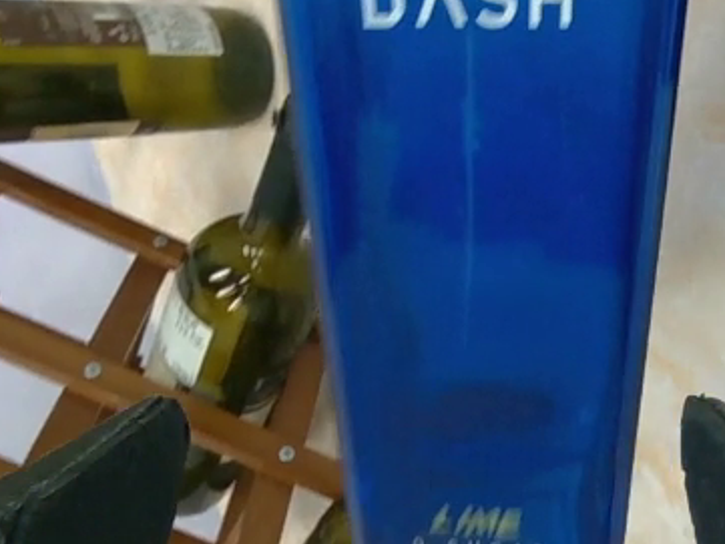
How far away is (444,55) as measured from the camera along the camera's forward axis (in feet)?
0.422

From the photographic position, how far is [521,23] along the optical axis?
0.409 feet

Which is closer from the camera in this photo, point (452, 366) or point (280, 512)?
point (452, 366)

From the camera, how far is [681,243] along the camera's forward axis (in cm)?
34.1

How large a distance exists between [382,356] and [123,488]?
55mm

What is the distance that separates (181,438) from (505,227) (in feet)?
0.218

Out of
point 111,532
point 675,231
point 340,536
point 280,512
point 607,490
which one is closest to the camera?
point 111,532

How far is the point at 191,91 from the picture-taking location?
0.514 meters

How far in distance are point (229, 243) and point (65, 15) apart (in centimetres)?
16.0

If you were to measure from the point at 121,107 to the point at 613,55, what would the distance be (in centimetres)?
41.0

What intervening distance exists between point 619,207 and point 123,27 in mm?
412

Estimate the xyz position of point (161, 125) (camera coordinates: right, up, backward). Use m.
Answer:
(-0.116, 0.085, -0.521)

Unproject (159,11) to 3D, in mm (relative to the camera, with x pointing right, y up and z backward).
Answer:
(-114, 148, -510)

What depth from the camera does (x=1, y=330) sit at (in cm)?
43.7

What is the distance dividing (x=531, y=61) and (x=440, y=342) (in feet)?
0.171

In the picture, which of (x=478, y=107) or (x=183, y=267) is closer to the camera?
(x=478, y=107)

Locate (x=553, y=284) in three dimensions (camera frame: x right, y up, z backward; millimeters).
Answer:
(33, -2, -145)

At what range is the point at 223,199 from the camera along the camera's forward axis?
0.622 m

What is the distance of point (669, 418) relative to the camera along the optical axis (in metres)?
0.358

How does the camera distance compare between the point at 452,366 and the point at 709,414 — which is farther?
the point at 452,366

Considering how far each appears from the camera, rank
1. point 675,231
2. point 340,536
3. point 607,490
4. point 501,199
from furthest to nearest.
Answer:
point 340,536, point 675,231, point 607,490, point 501,199

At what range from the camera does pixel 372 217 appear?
0.145 m

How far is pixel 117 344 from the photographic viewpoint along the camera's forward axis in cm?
46.6
